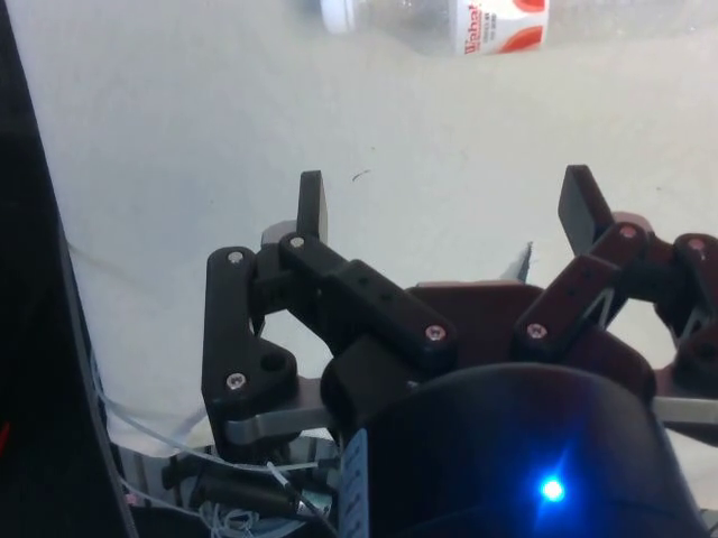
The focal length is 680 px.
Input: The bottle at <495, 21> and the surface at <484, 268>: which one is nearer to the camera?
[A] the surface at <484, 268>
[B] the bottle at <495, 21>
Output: B
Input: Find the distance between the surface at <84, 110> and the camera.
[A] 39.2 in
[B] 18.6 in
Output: B
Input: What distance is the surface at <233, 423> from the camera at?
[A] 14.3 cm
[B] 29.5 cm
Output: A
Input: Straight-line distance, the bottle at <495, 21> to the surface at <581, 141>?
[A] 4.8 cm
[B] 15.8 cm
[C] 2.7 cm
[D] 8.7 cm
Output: B
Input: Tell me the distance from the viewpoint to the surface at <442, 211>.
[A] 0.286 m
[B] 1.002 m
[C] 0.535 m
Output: C
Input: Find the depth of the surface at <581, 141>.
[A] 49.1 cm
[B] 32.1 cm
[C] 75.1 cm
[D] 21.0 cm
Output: A
